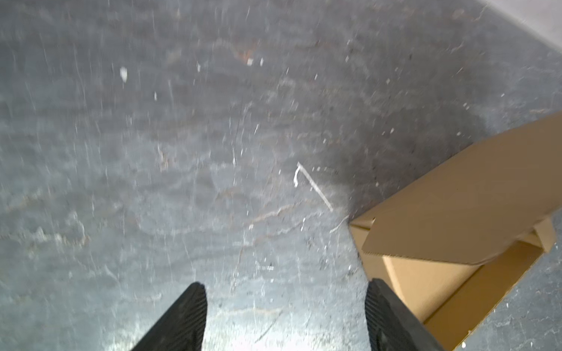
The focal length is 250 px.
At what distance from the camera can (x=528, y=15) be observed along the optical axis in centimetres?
49.2

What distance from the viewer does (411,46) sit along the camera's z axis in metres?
0.377

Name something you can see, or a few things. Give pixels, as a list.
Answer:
- box (473, 213)

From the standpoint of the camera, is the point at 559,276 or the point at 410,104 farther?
the point at 559,276

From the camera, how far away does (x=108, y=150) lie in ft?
0.786

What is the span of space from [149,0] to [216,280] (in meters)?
0.282

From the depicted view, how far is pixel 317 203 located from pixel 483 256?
17.5cm

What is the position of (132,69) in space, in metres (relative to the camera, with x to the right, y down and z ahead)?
(-0.148, -0.100, 0.249)

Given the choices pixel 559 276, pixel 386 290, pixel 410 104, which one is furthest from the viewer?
pixel 559 276

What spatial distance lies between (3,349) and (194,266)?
0.472 feet

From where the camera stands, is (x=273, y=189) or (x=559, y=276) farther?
(x=559, y=276)

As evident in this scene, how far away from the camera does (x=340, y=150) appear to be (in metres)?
0.322

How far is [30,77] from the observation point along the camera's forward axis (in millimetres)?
223

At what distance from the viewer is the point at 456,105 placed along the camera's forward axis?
40.3 cm

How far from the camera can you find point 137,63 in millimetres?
250

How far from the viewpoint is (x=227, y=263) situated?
0.269 m

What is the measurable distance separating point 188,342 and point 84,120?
0.232 metres

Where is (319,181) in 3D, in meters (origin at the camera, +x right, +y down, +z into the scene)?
(0.048, 0.005, 0.310)
